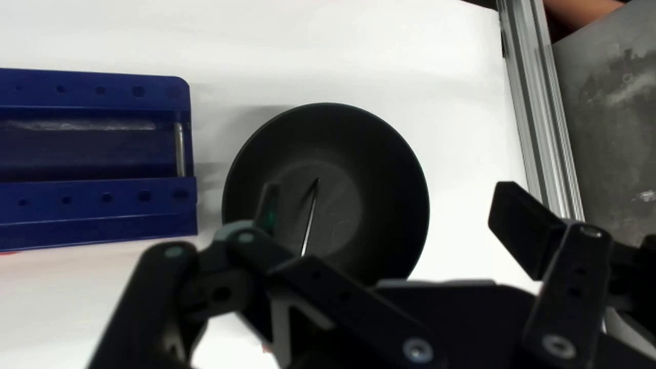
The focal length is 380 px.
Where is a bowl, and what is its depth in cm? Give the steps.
Position in the image: (392, 169)
Endpoints: (243, 145), (428, 224)
Apparent size = sqrt((428 - 243)^2 + (224 - 145)^2) = 201 px
Physical size ≈ 17.6 cm
Depth = focal length * physical size / apparent size = 380 * 17.6 / 201 = 33.3 cm
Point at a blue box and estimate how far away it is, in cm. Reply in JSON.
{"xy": [93, 205], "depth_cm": 25.3}
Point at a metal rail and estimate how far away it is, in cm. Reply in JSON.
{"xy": [538, 113], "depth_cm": 44.1}
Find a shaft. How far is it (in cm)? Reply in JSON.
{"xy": [308, 226], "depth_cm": 34.4}
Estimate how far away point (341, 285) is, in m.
0.082
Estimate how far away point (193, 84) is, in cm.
34.4
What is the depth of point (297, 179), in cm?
35.2
